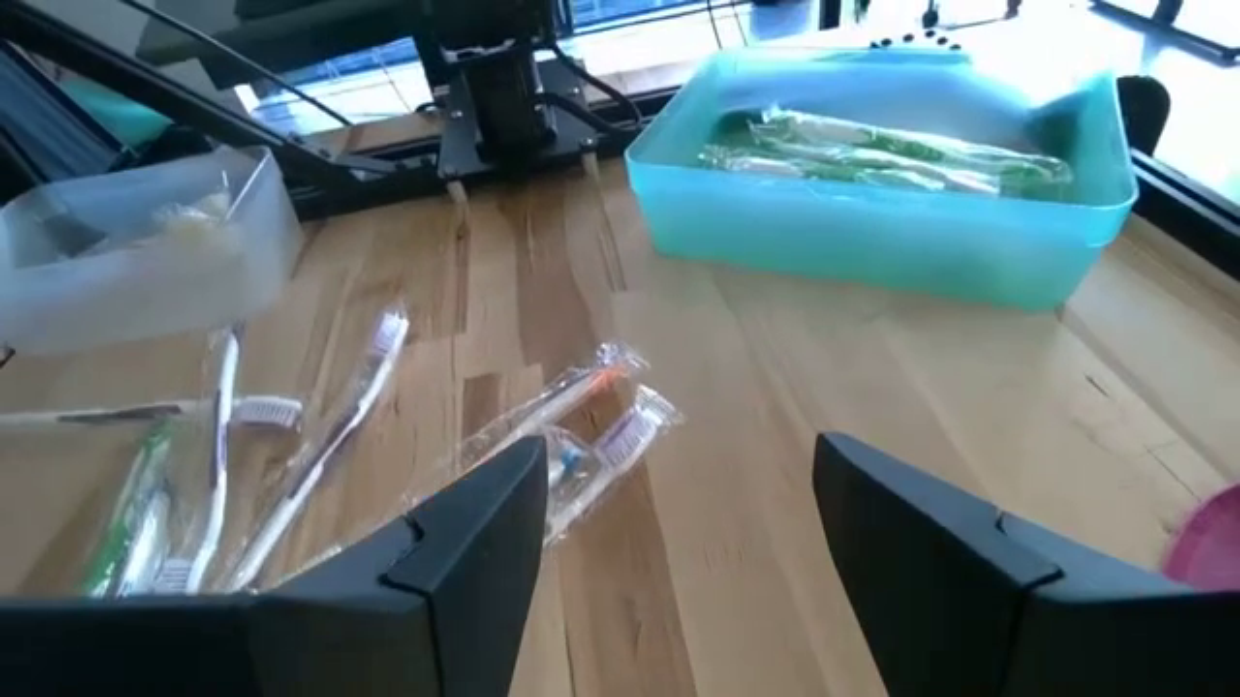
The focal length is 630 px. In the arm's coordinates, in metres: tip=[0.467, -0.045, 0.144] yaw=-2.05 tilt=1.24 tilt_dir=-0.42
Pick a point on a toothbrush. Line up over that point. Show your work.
Toothbrush: pixel (394, 326)
Where the gripper would land: below the picture
Offset right in the picture ≈ -0.171 m
Offset up in the picture ≈ 0.214 m
Picture right, in the arm's axes = (cos(yaw), sin(yaw)) = (cos(-2.05), sin(-2.05)) = (-0.461, -0.887)
Picture up, in the arm's axes = (-sin(yaw), cos(yaw)) = (0.887, -0.461)
Move = offset right · picture right + offset up · picture up = -0.171 · (-0.461, -0.887) + 0.214 · (0.887, -0.461) = (0.269, 0.053) m
New position = tip + move = (0.467, -0.045) + (0.269, 0.053) = (0.736, 0.008) m
Distance to move = √(0.269² + 0.053²) = 0.274 m
Lined up before moving (within 0.02 m)? 0.274 ≥ 0.02, so no
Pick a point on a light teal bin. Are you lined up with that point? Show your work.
Light teal bin: pixel (961, 244)
Where the gripper would land: below the picture
Offset right in the picture ≈ 0.138 m
Offset up in the picture ≈ 0.203 m
Picture right, in the arm's axes = (cos(yaw), sin(yaw)) = (cos(-2.05), sin(-2.05)) = (-0.461, -0.887)
Picture up, in the arm's axes = (-sin(yaw), cos(yaw)) = (0.887, -0.461)
Move = offset right · picture right + offset up · picture up = 0.138 · (-0.461, -0.887) + 0.203 · (0.887, -0.461) = (0.116, -0.216) m
New position = tip + move = (0.467, -0.045) + (0.116, -0.216) = (0.583, -0.261) m
Distance to move = √(0.116² + (-0.216)²) = 0.245 m
Lined up (within 0.02 m)? 0.245 ≥ 0.02, so no
